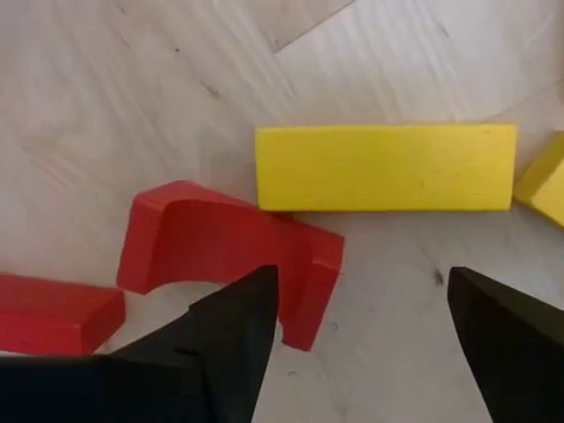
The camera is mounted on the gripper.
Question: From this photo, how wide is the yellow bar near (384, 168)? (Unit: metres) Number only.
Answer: 0.024

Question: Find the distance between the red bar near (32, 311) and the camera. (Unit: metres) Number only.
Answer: 0.122

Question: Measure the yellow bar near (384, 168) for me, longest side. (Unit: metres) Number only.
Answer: 0.074

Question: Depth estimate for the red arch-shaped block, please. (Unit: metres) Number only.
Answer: 0.121

